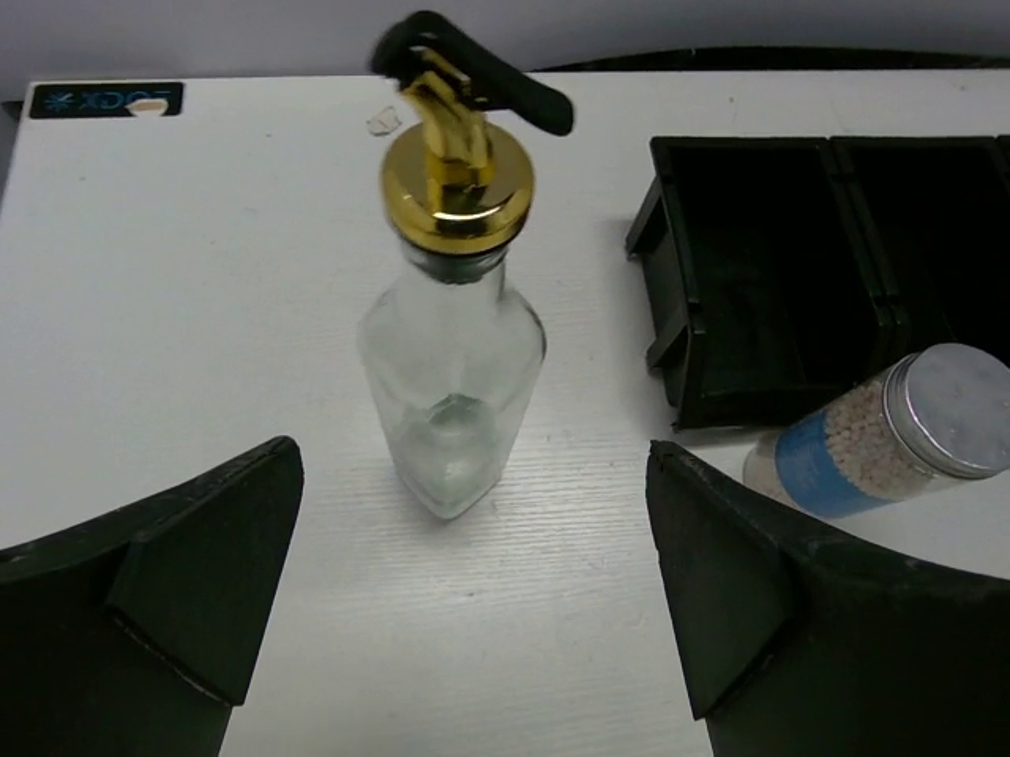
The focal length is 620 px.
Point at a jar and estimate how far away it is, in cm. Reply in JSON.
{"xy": [920, 429], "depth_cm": 25.1}
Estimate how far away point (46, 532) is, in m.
0.351
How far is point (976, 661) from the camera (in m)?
0.051
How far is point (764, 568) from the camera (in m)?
0.084
